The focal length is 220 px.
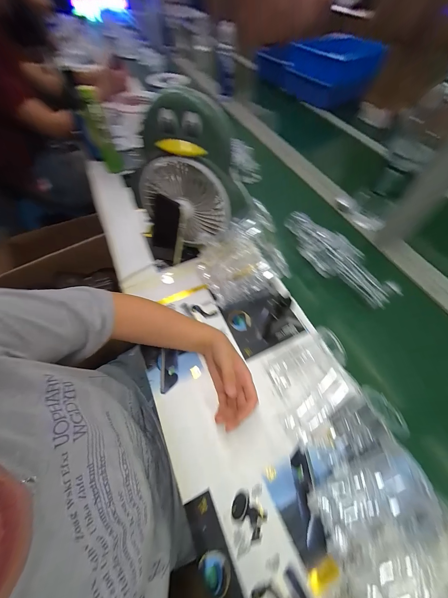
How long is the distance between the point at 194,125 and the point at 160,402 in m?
0.461

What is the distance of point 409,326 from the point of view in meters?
0.561

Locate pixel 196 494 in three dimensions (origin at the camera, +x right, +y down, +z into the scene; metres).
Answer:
(-0.041, 0.282, 0.322)

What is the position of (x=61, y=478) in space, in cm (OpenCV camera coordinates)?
(-16.1, 17.7, 21.9)

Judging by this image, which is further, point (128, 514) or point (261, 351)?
point (261, 351)

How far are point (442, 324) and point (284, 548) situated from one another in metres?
0.548

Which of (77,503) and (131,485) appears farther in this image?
(131,485)

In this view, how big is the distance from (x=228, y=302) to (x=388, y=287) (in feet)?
1.067

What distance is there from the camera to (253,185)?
0.731m

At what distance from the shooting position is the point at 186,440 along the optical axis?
0.360 m

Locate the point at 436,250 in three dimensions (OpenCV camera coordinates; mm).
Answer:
(1174, -269, 1245)

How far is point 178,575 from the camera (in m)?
0.413

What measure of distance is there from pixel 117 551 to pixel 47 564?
66 millimetres

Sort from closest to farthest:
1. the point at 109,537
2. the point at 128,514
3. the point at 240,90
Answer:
the point at 109,537 → the point at 128,514 → the point at 240,90

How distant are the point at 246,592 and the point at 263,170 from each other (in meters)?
0.911

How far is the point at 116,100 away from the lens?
0.902m

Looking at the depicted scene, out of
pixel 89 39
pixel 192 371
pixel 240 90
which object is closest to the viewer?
pixel 192 371

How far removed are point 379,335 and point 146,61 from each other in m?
2.203

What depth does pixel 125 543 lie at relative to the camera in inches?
8.87

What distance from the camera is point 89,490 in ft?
0.763

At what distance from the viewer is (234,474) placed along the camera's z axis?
0.338m

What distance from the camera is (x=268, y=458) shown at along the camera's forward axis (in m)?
0.349

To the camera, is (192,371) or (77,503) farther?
(192,371)
